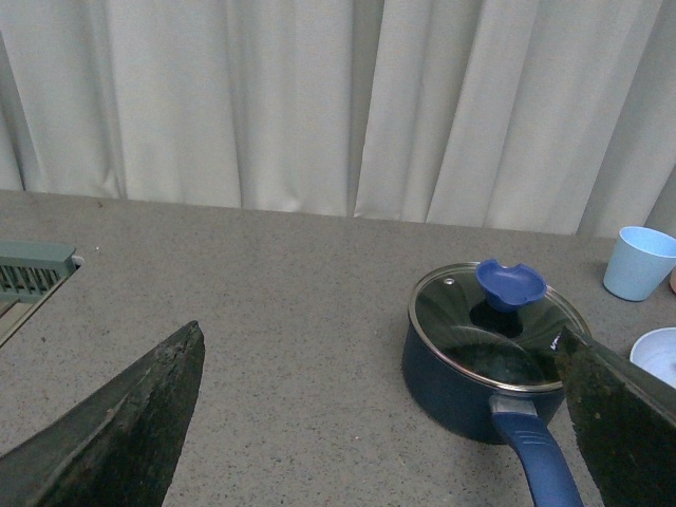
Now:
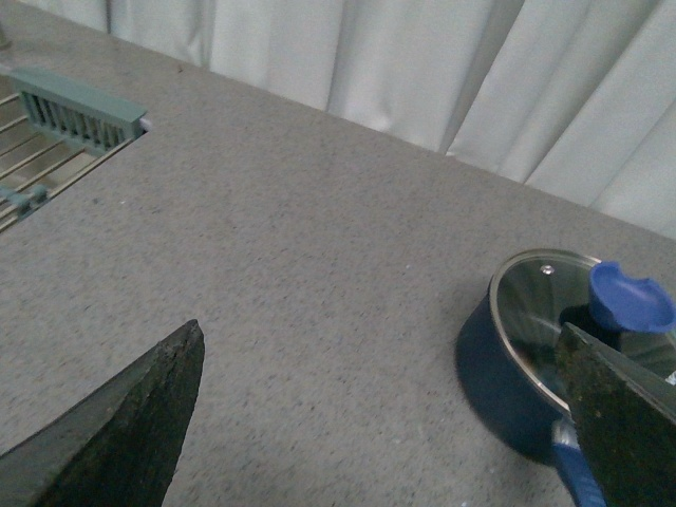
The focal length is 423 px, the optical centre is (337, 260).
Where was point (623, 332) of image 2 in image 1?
[517, 309]
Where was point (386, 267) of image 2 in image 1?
[326, 322]
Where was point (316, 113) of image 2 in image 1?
[233, 211]
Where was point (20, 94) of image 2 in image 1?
out of view
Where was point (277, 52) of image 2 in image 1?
[185, 169]
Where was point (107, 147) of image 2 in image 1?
[42, 291]
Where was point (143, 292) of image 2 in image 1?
hidden
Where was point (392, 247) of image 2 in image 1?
[327, 304]
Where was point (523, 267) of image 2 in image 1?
[432, 286]
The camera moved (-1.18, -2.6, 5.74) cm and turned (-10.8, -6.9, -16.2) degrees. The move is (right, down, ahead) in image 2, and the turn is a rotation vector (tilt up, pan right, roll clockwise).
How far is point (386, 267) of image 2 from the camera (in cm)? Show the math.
Same point in image 1: (326, 322)
Lens distortion: small
Without the rotation = (326, 322) rotated by (10.8, 6.9, 16.2) degrees = (371, 245)
Disparity in y = 245 - 267 = -22 px
Pixels from centre = 245 - 260 = -15 px
Depth = (focal length * move down - pixels from centre * move ahead) / disparity = (423 * (-2.6) - (-15) * 5.74) / (-22) = (-1099.8 - (-86.1)) / (-22) = -1013.7 / (-22) = 46.1 cm
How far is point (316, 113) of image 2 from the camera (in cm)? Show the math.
Same point in image 1: (233, 211)
Lens distortion: small
Without the rotation = (233, 211) rotated by (10.8, 6.9, 16.2) degrees = (311, 109)
Disparity in x = 311 - 316 = -5 px, too small to triangulate
Depth by eye ~ 64.4 cm
